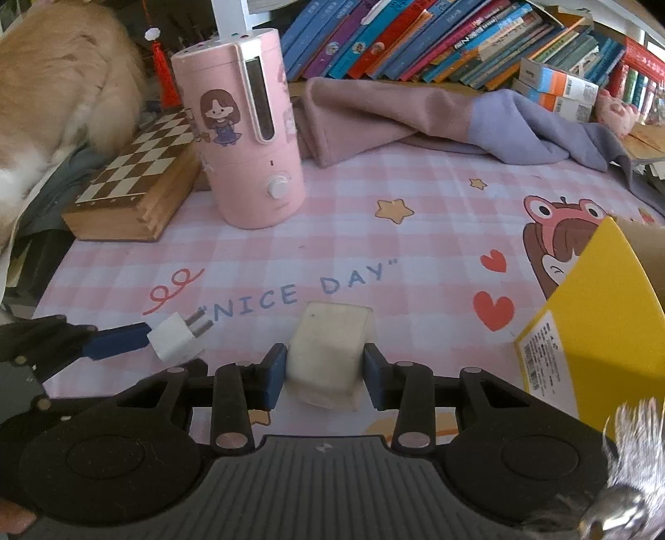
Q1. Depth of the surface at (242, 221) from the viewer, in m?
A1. 0.269 meters

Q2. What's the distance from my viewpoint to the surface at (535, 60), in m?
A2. 0.306 meters

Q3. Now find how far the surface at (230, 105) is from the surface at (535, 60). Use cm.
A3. 47.1 centimeters

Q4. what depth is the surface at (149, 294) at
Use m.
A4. 0.241 meters

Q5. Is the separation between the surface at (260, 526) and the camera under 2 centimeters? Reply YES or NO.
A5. NO

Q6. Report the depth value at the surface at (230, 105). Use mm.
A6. 182 millimeters

